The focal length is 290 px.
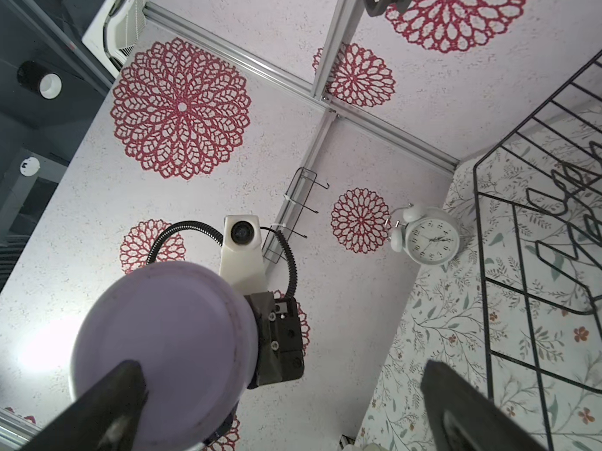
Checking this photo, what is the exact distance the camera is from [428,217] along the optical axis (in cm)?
61.0

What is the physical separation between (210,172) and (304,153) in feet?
0.872

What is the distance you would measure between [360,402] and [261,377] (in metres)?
0.683

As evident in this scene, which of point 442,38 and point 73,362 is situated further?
point 442,38

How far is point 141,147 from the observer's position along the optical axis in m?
0.762

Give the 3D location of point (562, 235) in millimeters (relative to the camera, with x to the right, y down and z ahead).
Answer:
(363, 11, 433)

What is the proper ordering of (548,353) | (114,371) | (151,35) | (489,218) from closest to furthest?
1. (114,371)
2. (548,353)
3. (489,218)
4. (151,35)

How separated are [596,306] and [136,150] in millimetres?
922

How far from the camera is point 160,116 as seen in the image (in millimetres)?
775

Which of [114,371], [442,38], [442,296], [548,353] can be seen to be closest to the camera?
[114,371]

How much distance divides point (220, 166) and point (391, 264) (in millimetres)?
531

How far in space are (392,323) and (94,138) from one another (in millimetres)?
929

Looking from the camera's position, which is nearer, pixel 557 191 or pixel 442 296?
pixel 557 191

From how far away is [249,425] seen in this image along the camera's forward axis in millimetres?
750

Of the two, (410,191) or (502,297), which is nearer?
(502,297)

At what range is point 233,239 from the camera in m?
0.281

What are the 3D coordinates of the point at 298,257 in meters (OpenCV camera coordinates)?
(-0.010, 0.078, 0.793)

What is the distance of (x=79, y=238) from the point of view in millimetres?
725

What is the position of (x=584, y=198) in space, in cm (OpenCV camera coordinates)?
(38.7, -3.6, 42.5)

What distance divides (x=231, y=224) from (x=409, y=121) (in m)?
0.649

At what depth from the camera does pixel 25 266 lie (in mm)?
704

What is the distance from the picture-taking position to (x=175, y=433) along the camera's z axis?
4.04 inches

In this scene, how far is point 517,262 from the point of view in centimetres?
48.5
